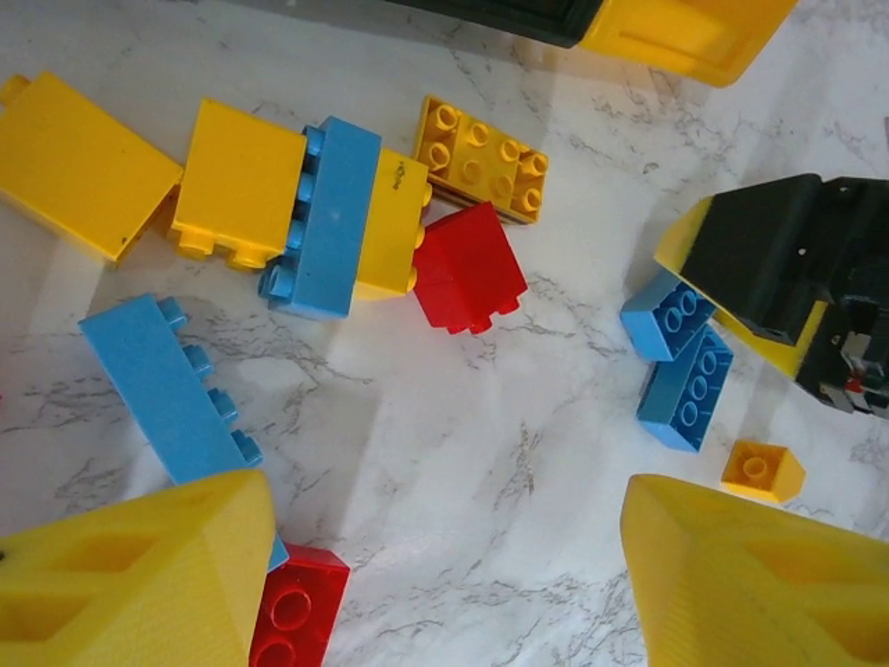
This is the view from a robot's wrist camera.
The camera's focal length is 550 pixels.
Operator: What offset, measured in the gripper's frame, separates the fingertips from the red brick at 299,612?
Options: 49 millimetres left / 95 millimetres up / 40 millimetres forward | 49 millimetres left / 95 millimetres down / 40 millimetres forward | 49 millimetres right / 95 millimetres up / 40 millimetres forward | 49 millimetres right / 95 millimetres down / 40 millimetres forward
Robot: 49 millimetres left / 95 millimetres down / 40 millimetres forward
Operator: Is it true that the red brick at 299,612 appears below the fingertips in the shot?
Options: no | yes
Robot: yes
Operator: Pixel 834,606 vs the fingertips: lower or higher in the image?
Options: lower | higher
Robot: lower
